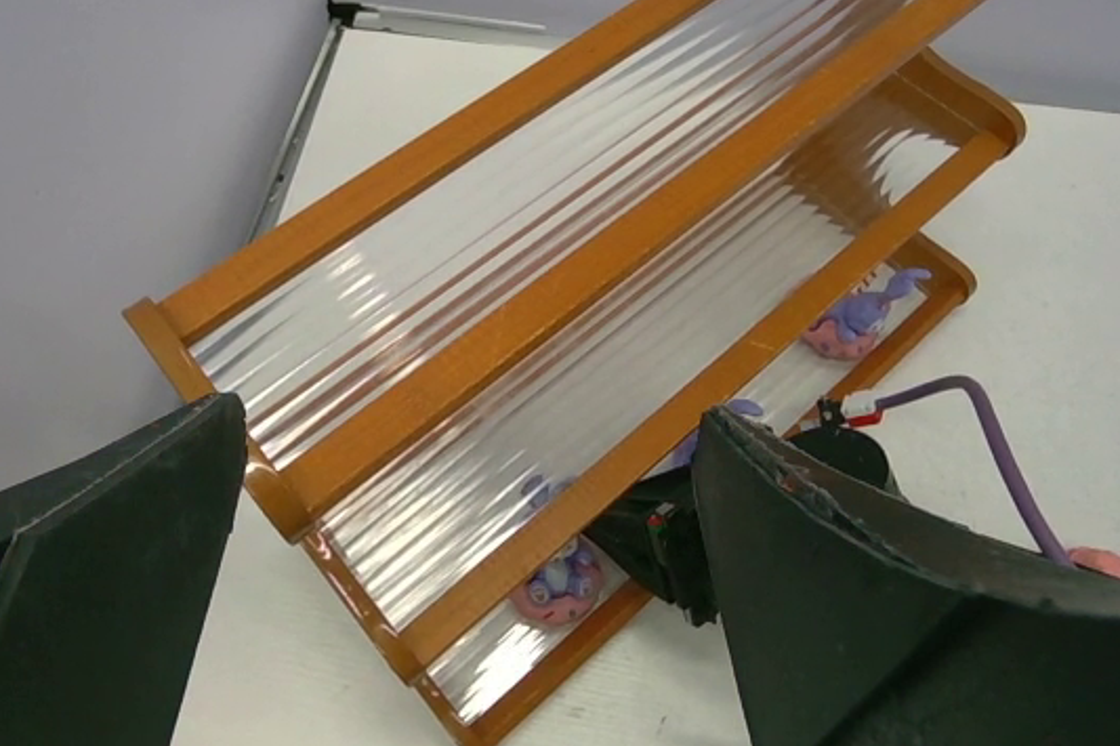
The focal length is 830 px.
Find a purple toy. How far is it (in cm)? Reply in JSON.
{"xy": [845, 330], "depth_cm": 58.8}
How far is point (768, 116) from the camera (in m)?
0.35
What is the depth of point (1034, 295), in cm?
64.3
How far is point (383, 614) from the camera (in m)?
0.37
